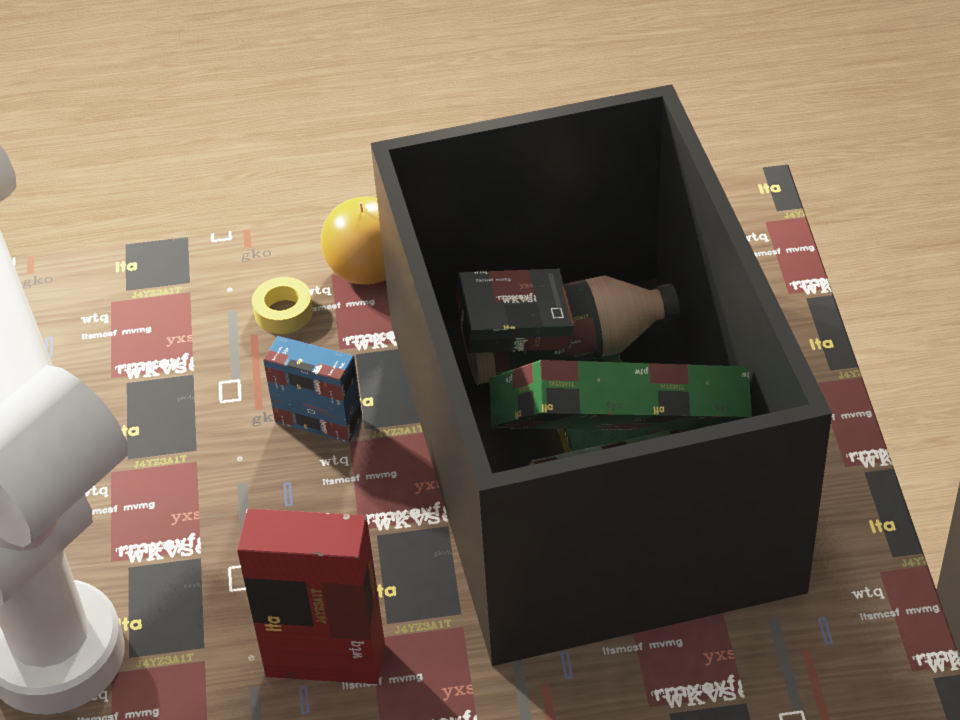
The depth of the box at <313, 595> is 1.5 meters.
The depth of the surface at <754, 376> is 1.6 meters.
The depth of the surface at <202, 499> is 1.7 meters.
The depth of the surface at <862, 336> is 2.9 meters.
The depth of the surface at <557, 96> is 3.3 meters.
